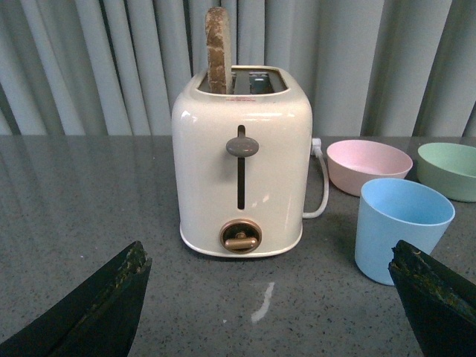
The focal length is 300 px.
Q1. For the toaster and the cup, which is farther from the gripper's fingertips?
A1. cup

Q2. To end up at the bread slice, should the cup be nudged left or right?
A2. left

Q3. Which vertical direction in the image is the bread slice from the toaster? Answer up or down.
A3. up

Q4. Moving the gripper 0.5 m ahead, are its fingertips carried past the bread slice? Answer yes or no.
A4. Yes

